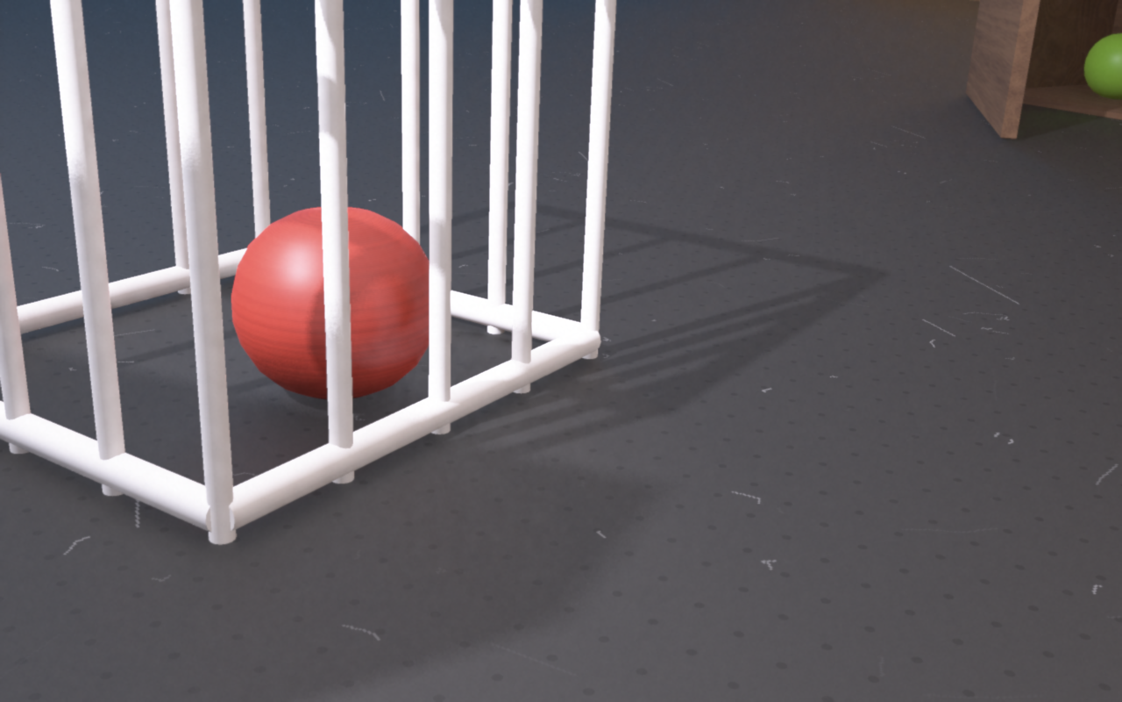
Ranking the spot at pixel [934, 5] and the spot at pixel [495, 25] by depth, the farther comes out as the spot at pixel [934, 5].
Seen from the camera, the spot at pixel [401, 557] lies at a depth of three hundred thirty-nine millimetres.
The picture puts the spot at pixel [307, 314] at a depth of four hundred seven millimetres.
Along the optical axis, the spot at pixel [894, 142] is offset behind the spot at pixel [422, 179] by two hundred twenty-nine millimetres.
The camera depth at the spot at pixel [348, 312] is three hundred sixty-four millimetres.
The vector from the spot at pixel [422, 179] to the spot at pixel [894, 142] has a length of four hundred sixty-six millimetres.
